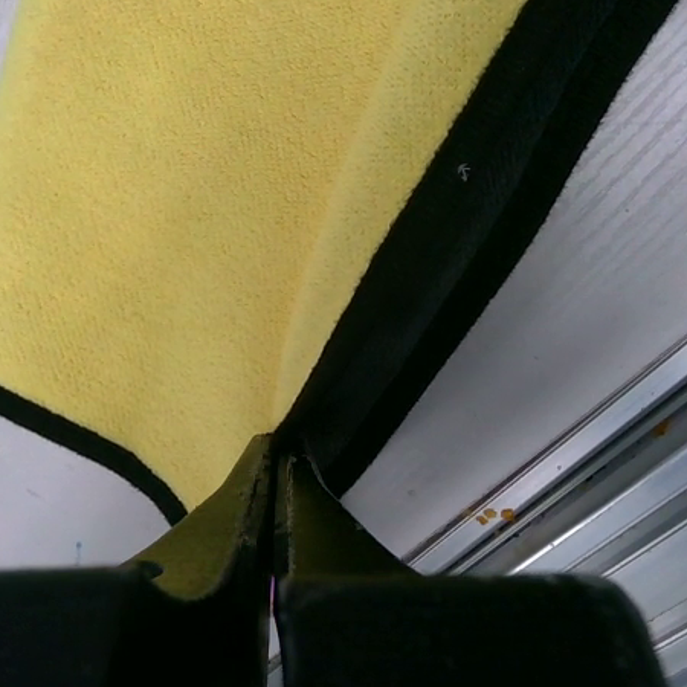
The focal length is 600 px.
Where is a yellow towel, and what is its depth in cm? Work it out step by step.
Position in the image: (208, 148)
Edge pixels: (20, 7), (462, 280)
Size in pixels = √((462 - 20)² + (280 - 7)²) = 520 px
Actual size ≈ 13.9 cm
Distance = focal length · actual size / size in pixels = 600 · 13.9 / 520 = 16.0 cm
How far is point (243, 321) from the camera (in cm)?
17.4
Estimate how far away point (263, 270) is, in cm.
16.8
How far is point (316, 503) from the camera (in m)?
0.098
